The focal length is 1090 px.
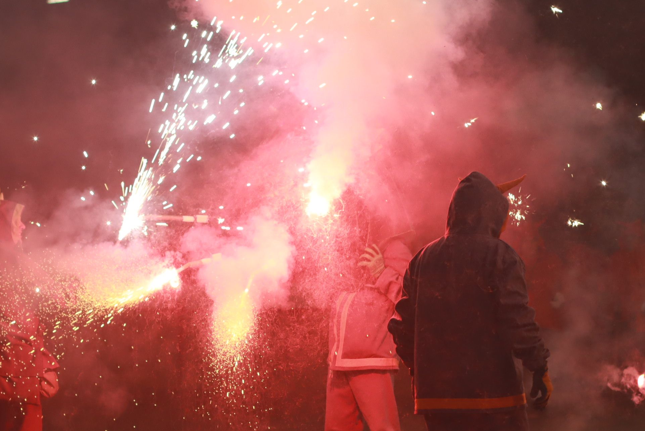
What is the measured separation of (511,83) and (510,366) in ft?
25.1

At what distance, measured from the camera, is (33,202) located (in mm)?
12709

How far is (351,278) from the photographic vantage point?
8.39 m

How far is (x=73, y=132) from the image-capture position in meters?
12.9

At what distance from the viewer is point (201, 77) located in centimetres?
1131

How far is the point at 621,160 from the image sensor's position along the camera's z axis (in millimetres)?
15193

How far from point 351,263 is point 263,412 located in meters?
6.13

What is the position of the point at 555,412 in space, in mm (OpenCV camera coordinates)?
(3018, 2549, 13906)

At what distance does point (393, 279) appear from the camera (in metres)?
6.91

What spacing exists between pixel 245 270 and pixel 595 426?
5465 millimetres

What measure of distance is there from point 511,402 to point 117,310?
824 cm

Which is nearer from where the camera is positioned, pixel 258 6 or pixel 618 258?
pixel 258 6

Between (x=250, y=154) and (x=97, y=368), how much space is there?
414cm

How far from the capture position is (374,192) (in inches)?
313

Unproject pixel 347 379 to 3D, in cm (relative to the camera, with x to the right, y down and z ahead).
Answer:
(16, 106, 699)

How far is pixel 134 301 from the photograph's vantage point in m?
11.4

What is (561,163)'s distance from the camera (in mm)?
14329

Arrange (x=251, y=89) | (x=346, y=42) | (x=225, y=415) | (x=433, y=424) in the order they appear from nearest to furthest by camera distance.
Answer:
1. (x=433, y=424)
2. (x=346, y=42)
3. (x=251, y=89)
4. (x=225, y=415)

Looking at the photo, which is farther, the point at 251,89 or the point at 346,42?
the point at 251,89

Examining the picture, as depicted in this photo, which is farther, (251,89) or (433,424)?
(251,89)

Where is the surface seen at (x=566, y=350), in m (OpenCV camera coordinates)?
(3.25, 1.79, 14.32)

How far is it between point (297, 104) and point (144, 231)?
2.00 metres

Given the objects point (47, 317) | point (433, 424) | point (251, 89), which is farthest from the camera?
point (251, 89)
